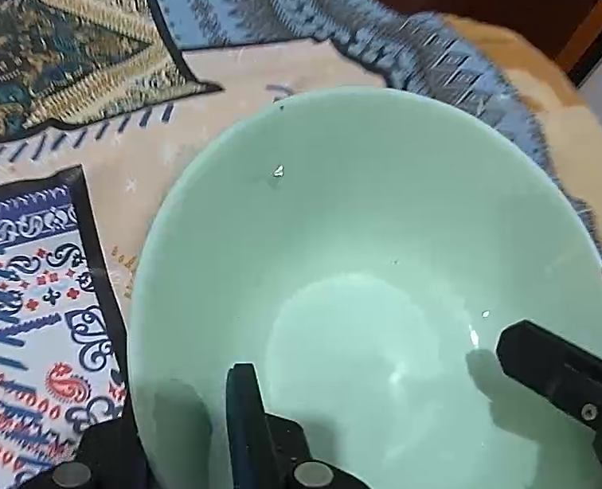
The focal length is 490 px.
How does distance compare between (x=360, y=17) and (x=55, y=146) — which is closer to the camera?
(x=55, y=146)

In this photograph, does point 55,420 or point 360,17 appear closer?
point 55,420

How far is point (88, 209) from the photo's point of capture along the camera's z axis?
0.176 metres

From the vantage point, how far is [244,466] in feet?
0.257

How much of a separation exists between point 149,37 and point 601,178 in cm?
28.5

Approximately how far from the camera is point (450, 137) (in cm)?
13.2

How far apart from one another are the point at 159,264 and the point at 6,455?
3.88 inches

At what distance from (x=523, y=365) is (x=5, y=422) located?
0.163m

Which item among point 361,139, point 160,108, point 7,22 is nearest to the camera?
point 361,139

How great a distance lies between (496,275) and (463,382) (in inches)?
1.33

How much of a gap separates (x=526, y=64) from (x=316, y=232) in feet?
0.761

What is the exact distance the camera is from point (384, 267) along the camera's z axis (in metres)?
0.146

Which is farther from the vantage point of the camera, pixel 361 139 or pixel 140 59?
pixel 140 59

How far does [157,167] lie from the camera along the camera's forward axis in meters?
0.190

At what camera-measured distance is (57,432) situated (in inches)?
5.55

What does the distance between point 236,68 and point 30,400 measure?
20.5cm

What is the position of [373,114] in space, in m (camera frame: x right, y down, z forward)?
(0.020, -0.034, 0.127)

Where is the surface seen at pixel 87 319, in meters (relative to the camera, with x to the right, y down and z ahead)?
(-0.077, 0.028, 0.166)

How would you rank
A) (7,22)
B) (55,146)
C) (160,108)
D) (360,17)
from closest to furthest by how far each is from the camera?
(55,146), (160,108), (7,22), (360,17)

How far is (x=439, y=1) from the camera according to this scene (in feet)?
5.120

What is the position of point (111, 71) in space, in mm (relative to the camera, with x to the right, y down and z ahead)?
(-96, -92, 231)

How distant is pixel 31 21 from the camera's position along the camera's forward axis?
0.789ft

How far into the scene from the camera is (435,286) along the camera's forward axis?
0.484 ft
